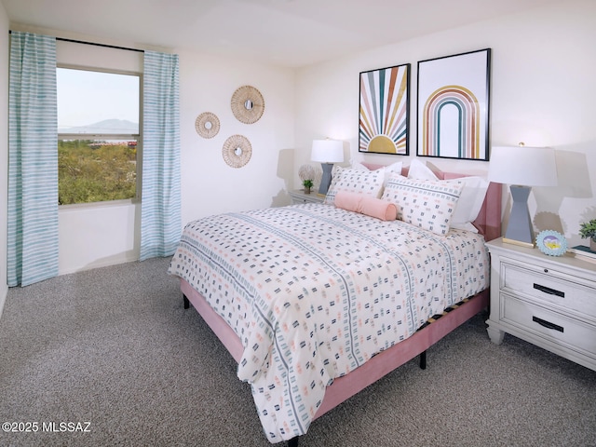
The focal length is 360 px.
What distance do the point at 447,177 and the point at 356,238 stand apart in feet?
4.39

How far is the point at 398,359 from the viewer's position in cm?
210

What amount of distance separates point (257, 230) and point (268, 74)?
3102 mm

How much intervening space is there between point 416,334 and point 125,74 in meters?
3.92

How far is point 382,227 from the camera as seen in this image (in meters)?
2.67

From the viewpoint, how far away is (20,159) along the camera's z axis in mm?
3338

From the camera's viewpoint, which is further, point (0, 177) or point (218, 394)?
point (0, 177)

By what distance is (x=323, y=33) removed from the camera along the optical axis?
3.38 metres

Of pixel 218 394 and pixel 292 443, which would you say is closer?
pixel 292 443

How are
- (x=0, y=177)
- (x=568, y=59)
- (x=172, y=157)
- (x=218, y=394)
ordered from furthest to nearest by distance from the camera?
(x=172, y=157)
(x=0, y=177)
(x=568, y=59)
(x=218, y=394)

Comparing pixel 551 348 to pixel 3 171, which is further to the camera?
pixel 3 171

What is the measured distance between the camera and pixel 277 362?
161cm

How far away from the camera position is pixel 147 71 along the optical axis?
389 cm

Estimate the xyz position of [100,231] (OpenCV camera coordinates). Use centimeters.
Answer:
(-220, 9, 397)

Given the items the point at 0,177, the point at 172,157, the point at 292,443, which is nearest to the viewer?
the point at 292,443

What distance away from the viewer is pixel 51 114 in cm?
344

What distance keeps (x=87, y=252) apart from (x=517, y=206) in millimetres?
4132

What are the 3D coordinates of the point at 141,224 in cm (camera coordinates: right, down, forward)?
(-181, 2, 413)

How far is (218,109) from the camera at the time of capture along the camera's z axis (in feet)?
14.9

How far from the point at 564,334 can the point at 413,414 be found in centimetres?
112

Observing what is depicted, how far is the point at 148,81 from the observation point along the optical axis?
3.91 m

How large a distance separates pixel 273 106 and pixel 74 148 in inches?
98.2

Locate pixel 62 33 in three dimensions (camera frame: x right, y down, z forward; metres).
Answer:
(-2.28, -1.85, 3.47)
